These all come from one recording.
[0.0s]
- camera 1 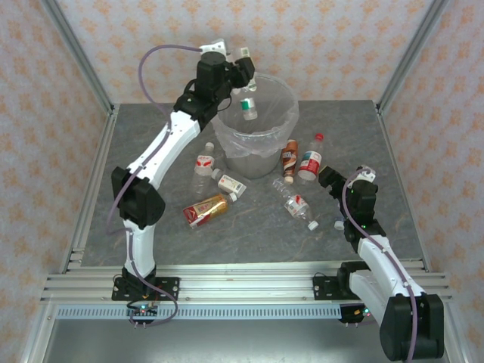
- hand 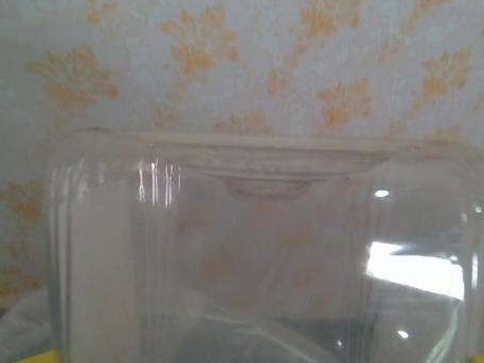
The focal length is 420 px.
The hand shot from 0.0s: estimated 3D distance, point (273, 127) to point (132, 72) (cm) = 12.9
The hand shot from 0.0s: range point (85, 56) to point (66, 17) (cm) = 2.8
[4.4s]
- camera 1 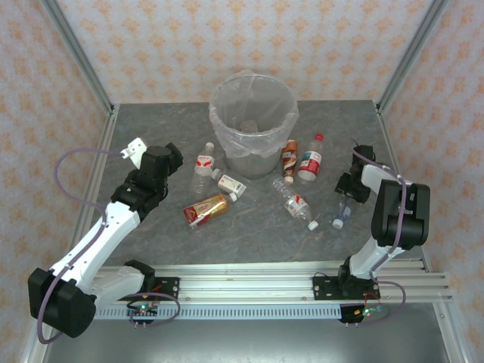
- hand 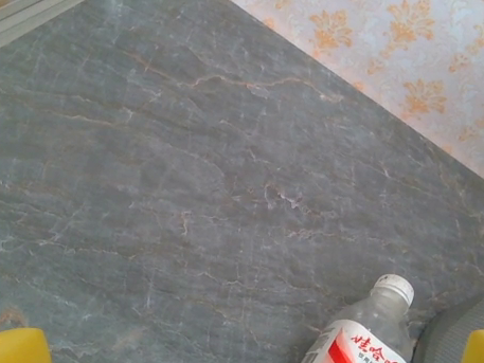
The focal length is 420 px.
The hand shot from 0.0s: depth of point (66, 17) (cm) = 26.3
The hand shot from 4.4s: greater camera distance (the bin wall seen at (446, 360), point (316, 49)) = point (316, 49)
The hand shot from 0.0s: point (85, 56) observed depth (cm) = 28.3
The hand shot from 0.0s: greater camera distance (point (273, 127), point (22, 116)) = point (273, 127)
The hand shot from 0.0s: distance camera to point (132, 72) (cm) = 30.0
